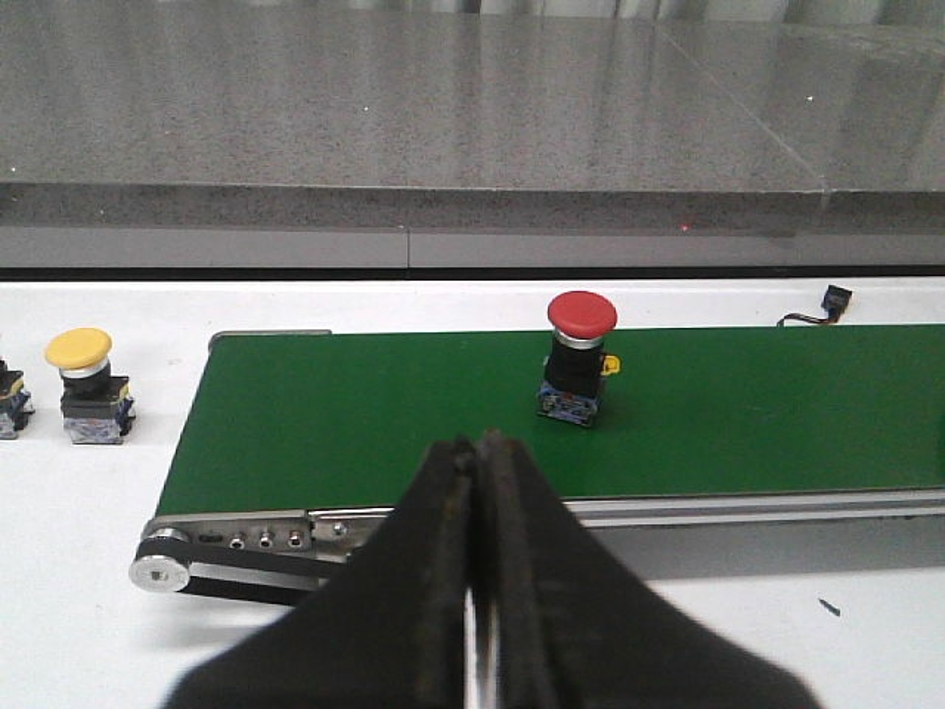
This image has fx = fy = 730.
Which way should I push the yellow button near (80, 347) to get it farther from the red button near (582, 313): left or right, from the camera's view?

left

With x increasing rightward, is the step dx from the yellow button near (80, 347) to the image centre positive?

yes

